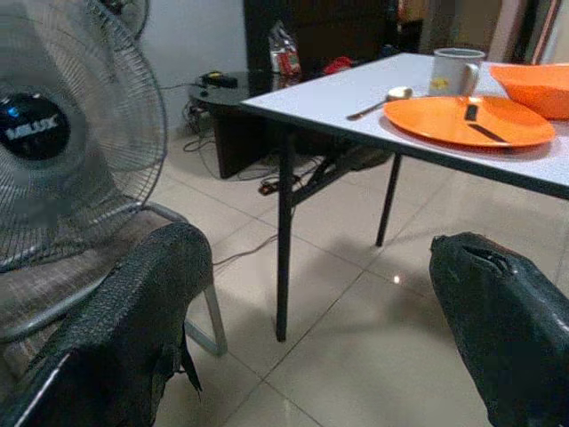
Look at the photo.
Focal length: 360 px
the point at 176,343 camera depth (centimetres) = 8.1
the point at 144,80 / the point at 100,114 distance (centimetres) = 10.1
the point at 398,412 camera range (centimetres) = 83.4
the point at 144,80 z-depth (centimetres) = 62.8
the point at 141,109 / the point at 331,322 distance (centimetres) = 74.5
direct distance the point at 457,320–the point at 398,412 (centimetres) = 89.0
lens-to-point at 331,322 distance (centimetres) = 104.3
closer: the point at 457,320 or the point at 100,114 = point at 457,320
